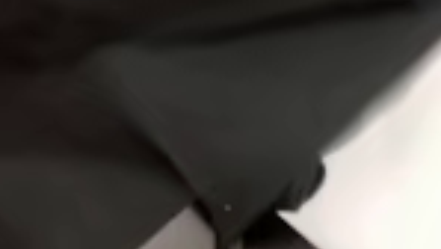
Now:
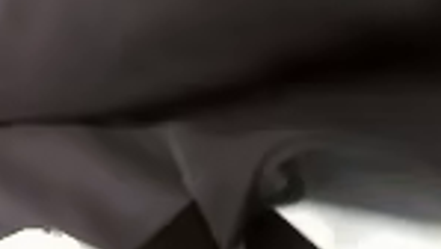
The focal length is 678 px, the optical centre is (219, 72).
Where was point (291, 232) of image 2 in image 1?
on the gripper
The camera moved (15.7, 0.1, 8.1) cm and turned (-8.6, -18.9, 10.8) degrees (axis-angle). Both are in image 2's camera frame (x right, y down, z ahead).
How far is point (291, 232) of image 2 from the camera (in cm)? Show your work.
In image 1: it moves with the camera, so can't triangulate
Depth: about 15.8 cm
